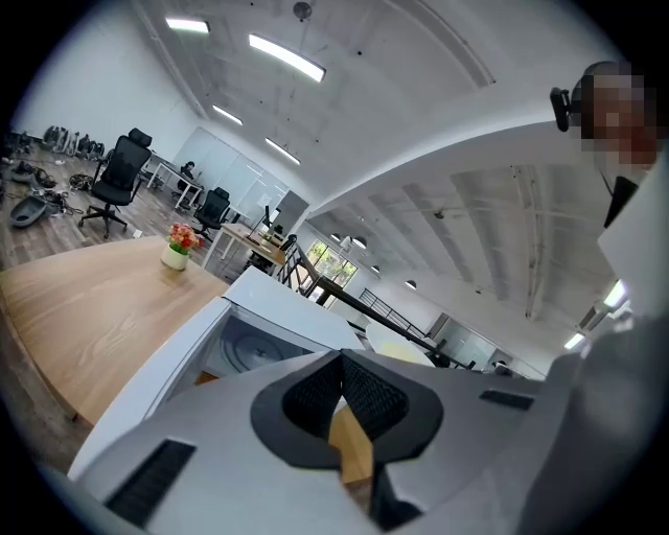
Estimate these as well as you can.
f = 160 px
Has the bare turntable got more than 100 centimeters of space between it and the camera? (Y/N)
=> N
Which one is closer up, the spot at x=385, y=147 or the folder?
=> not in frame
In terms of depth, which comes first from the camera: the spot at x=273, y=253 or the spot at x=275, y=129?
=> spot at x=273, y=253
